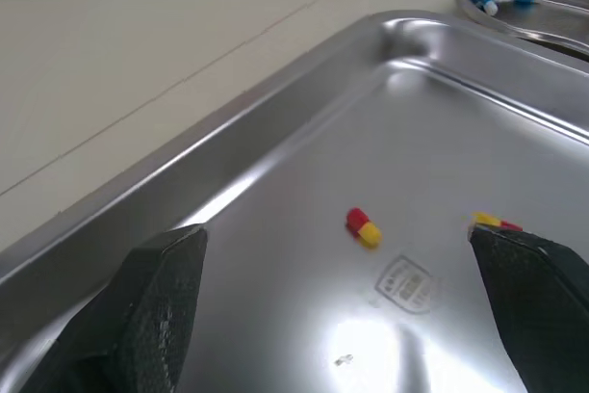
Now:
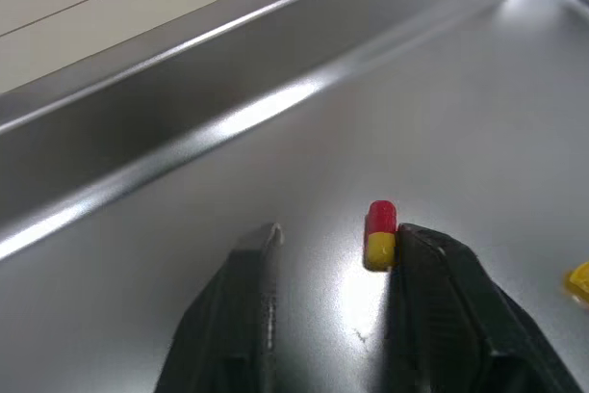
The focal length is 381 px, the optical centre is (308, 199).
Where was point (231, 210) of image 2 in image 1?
[264, 233]
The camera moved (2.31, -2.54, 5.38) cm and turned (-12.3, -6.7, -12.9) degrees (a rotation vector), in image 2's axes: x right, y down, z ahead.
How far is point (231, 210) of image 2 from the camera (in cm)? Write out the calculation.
Match in image 1: (264, 233)
Lens distortion: small
Corrected for the turn = (264, 233) rotated by (12.3, 6.7, 12.9) degrees = (311, 146)
Parallax in x = 311 - 231 = 80 px
Pixels from centre = 311 - 308 = 3 px
Depth = (focal length * move right - pixels from centre * move ahead) / parallax = (381 * 2.31 - 3 * 5.38) / 80 = (880.11 - 16.14) / 80 = 863.97 / 80 = 10.8 cm
